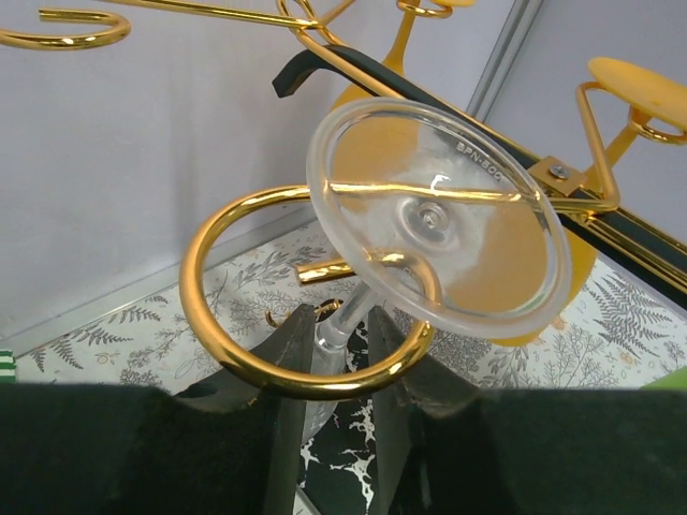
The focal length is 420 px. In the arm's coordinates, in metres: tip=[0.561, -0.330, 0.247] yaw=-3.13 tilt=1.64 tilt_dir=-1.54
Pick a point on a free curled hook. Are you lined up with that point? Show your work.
Free curled hook: at (19, 40)
Spot straight below the gripper: (335, 315)
Offset right in the image ≈ -0.112 m
Offset up in the image ≈ 0.051 m
Image right, in the arm's axes = (cos(yaw), sin(yaw)) = (cos(-3.13), sin(-3.13)) = (-1.000, -0.012)
Image up, in the arm's axes = (-sin(yaw), cos(yaw)) = (0.012, -1.000)
Move = offset right * image right + offset up * image up = -0.112 * (-1.000, -0.012) + 0.051 * (0.012, -1.000) = (0.113, -0.050) m
Target = tip + move = (0.561, -0.330) + (0.113, -0.050) = (0.674, -0.380) m
Distance to move = sqrt(0.113^2 + (-0.050)^2) = 0.124 m
Lined up (within 0.02 m)? 0.124 >= 0.02, so no
